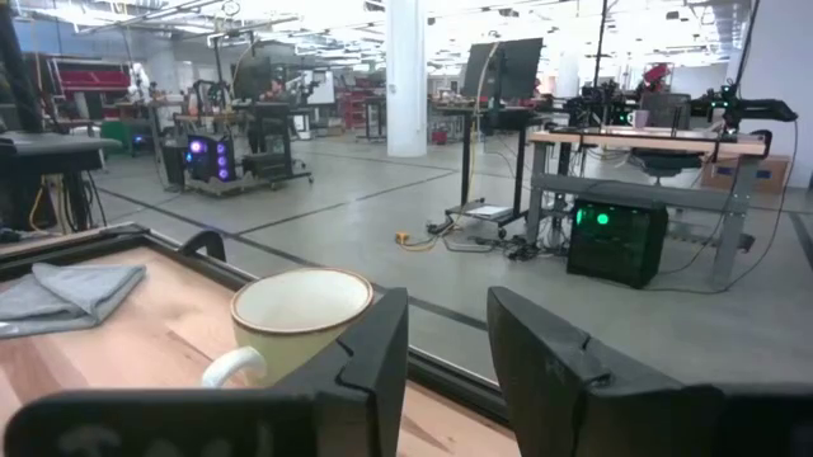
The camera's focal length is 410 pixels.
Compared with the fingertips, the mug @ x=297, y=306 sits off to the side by 9.0 cm left.
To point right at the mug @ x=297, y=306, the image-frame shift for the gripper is down.
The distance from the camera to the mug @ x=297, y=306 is 29.7 cm.
